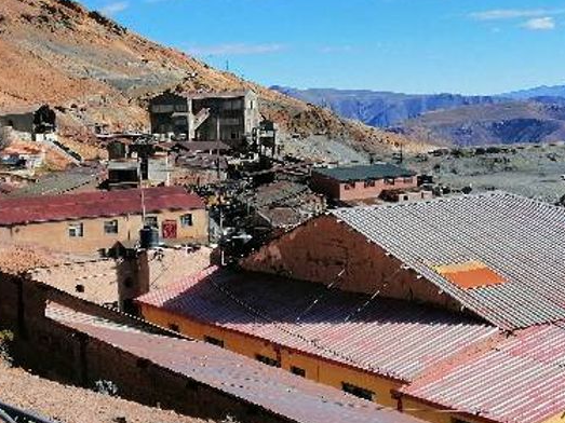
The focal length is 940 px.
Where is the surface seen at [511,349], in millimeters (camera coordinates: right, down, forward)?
(4241, 2567, 18368)

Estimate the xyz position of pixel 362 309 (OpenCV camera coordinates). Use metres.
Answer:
(1.75, 2.18, 21.50)

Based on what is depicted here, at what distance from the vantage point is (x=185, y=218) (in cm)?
3713

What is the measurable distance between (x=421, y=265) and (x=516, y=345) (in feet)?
11.2

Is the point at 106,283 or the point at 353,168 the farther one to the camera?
the point at 353,168

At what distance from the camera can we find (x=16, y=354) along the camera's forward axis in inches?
696

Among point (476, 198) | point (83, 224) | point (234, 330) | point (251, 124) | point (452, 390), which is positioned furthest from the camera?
point (251, 124)

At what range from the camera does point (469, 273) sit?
71.0 ft

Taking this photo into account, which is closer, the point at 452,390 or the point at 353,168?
the point at 452,390

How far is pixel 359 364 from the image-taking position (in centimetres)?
1833

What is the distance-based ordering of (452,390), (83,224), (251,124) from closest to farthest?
(452,390), (83,224), (251,124)

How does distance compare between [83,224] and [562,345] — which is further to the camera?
[83,224]

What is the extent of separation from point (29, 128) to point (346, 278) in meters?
53.6

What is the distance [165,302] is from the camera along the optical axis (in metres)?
24.2

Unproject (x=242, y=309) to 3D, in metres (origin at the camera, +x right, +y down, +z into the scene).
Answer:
(-1.00, 2.38, 23.08)

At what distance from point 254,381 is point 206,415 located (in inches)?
69.9

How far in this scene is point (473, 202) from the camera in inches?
1060

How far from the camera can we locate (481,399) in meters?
16.2

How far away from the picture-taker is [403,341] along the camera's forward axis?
19.2 m

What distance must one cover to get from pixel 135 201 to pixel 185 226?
8.09ft

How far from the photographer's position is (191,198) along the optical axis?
38.1 meters

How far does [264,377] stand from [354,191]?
31.2m

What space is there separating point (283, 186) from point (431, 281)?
28372 millimetres
